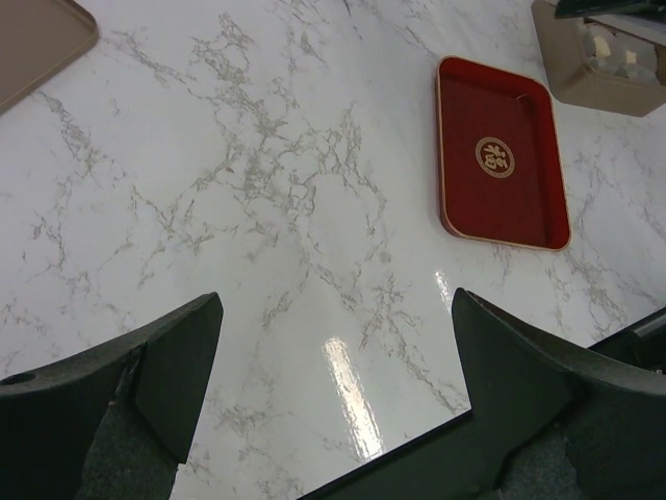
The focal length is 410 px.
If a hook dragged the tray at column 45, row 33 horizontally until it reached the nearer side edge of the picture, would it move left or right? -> left
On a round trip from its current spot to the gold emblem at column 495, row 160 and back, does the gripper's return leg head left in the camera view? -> yes
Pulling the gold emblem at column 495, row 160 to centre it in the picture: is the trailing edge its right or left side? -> right
